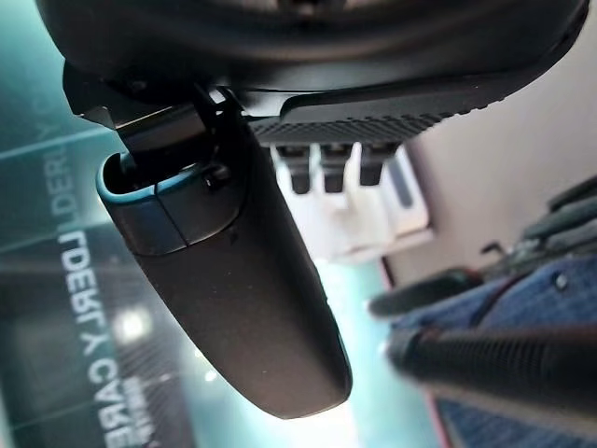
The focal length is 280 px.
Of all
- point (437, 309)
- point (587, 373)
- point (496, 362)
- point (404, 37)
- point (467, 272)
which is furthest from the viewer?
point (467, 272)

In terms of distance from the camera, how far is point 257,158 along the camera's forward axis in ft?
0.187

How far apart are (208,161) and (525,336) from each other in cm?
14.1

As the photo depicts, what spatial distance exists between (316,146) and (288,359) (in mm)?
113

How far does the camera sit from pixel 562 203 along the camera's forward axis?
26.8 cm

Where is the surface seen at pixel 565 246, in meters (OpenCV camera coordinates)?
(0.220, 0.010, 0.229)

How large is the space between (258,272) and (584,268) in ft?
0.864

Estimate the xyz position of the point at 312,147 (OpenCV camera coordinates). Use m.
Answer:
(0.008, -0.046, 0.151)

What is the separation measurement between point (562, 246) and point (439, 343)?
16.4cm

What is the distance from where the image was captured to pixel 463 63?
4.5 cm

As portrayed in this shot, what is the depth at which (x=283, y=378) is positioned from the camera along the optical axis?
6.8 centimetres

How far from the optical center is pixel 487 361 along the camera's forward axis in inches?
4.99

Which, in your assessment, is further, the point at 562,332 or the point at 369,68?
the point at 562,332

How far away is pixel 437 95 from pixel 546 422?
0.130 meters

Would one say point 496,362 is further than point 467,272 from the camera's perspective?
No

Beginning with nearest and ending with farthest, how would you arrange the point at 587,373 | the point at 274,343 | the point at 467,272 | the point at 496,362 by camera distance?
the point at 274,343 → the point at 587,373 → the point at 496,362 → the point at 467,272

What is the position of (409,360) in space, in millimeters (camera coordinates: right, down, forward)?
(69, 77, 172)

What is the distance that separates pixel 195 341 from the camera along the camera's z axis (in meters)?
0.065

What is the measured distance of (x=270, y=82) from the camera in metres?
0.050

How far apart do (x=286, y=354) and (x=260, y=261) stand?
0.024m

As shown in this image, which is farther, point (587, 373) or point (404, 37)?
point (587, 373)

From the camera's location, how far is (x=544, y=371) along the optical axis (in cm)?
10.2

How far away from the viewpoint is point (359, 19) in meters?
0.040
